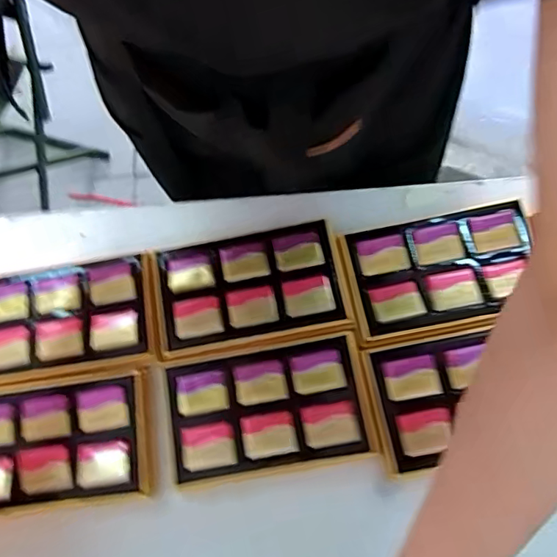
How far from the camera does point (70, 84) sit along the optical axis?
112.5cm

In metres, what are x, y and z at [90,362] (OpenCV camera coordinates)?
(-0.162, 0.072, 0.441)

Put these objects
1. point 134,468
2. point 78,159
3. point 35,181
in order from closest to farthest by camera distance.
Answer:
point 134,468, point 35,181, point 78,159

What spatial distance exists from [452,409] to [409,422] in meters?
0.035

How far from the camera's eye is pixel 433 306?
0.447m

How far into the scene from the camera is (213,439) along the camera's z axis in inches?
16.39

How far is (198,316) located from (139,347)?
2.22 inches

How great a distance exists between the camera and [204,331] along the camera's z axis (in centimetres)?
45.0

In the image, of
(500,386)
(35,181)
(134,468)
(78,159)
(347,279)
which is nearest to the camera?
(500,386)

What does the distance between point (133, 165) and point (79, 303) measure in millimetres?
1040

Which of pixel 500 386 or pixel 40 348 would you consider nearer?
pixel 500 386

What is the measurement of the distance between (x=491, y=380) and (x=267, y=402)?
202 mm

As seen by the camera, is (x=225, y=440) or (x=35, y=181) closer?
(x=225, y=440)

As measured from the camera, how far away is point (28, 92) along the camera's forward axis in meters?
1.124

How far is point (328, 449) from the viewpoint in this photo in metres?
0.415

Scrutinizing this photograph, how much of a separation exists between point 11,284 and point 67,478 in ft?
0.610

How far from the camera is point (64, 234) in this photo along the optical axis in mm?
522

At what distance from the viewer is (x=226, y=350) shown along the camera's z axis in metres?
0.446

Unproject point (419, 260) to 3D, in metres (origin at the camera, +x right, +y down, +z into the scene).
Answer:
(0.125, -0.016, 0.463)

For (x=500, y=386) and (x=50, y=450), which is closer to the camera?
(x=500, y=386)

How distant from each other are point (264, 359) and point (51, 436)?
18.8 centimetres

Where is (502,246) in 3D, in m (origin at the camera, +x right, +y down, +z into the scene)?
(0.194, -0.028, 0.456)

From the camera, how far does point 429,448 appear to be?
0.409 m
